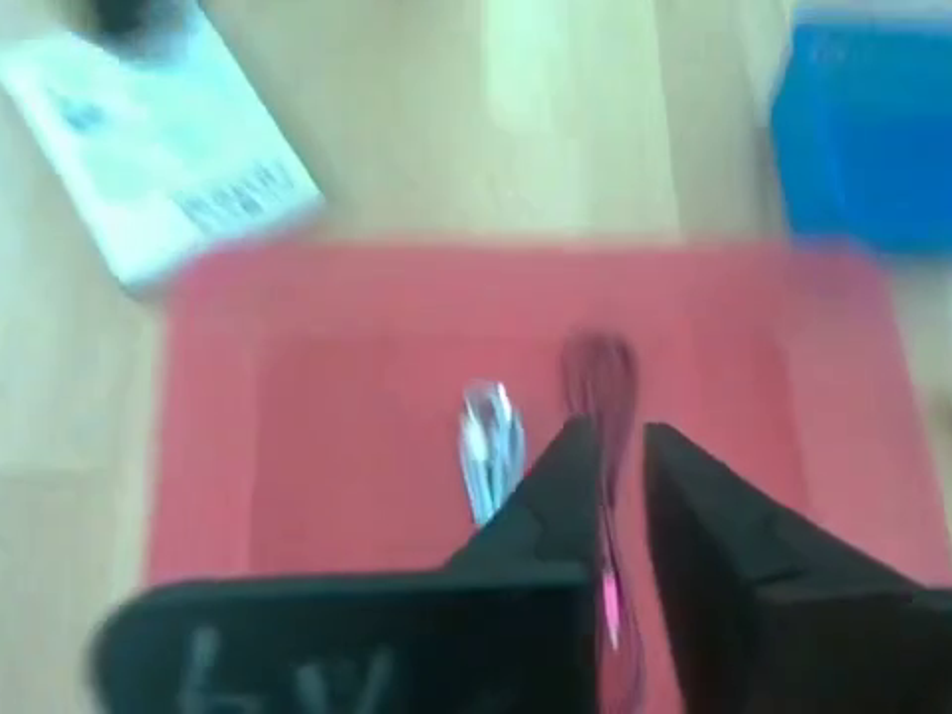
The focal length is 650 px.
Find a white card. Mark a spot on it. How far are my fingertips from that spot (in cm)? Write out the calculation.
Where the fingertips would meet: pixel (626, 463), depth ≈ 10.9 cm
White card: pixel (177, 165), depth ≈ 26.3 cm
Ahead = object depth − fingertip depth = 26.3 − 10.9 = 15.4 cm
Right of the fingertips ≈ -16.9 cm
Down from the fingertips ≈ -9.6 cm
Total distance = √(ahead² + right² + down²) = √(15.4² + (-16.9)² + (-9.6)²) = 24.8 cm
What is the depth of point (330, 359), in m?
0.263
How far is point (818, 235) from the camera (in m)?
0.290
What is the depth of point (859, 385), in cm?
25.5
